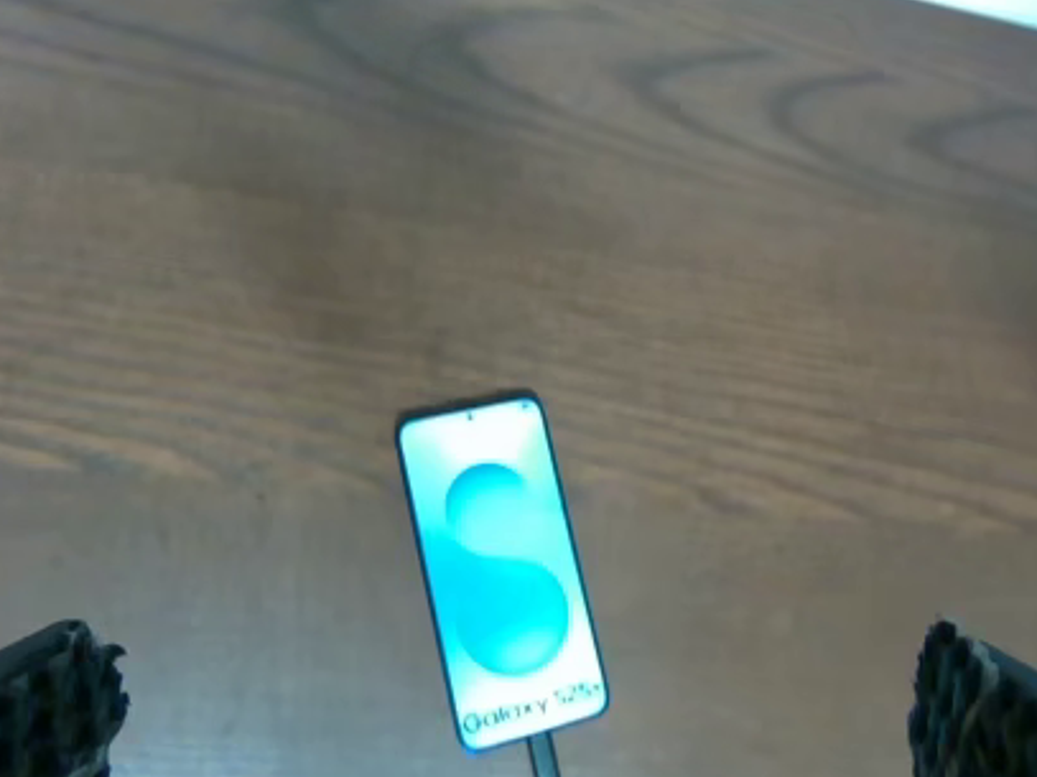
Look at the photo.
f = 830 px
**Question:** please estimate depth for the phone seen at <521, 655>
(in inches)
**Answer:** 15.3 inches

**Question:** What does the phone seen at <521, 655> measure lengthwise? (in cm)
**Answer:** 16.0 centimeters

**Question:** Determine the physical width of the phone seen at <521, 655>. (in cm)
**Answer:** 7.3 centimeters

